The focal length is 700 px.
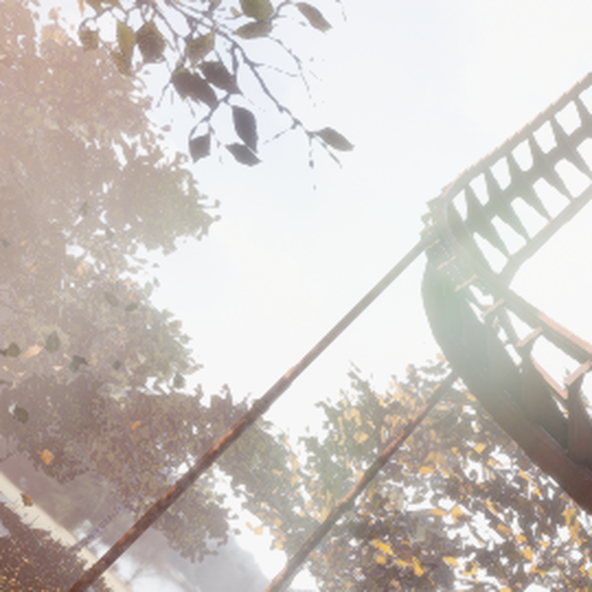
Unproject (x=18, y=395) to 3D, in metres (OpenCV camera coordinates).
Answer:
(-16.24, 5.93, 46.39)

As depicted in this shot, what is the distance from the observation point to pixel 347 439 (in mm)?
70052

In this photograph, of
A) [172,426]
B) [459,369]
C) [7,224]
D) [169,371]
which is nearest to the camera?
[459,369]

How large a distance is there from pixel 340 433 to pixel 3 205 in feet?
119

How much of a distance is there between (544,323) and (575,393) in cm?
104

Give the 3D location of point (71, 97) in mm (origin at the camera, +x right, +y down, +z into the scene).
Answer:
(-21096, -19601, 72388)

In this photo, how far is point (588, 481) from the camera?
7058 mm

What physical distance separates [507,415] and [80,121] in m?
73.3

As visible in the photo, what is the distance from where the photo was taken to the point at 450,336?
10.5m

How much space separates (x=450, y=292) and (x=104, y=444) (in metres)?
63.6

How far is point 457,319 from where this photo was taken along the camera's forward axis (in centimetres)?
1051

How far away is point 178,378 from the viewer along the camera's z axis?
19.6 metres

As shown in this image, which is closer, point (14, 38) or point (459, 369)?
point (459, 369)

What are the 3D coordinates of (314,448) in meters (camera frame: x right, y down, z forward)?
(2.56, 15.14, 71.65)

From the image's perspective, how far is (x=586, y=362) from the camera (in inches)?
273

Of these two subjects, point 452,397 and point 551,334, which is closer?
point 551,334

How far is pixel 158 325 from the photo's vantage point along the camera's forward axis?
7563cm

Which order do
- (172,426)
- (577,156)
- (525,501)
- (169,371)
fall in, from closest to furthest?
(577,156) → (525,501) → (172,426) → (169,371)

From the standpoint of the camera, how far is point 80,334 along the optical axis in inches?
2255

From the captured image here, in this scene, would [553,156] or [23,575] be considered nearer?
[553,156]

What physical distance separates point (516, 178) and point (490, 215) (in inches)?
48.3

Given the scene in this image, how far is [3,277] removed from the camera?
60.0m

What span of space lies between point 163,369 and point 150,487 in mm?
12490
